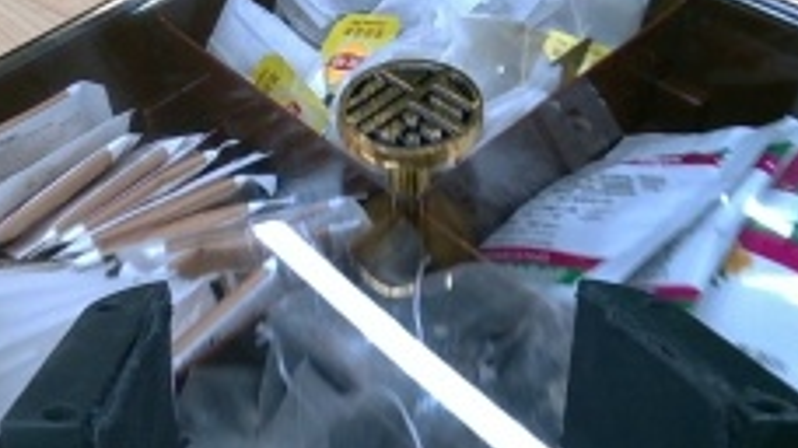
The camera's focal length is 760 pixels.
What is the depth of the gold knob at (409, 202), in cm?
17.4
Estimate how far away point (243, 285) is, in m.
0.185
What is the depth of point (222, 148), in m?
0.242
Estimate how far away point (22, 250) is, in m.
0.223
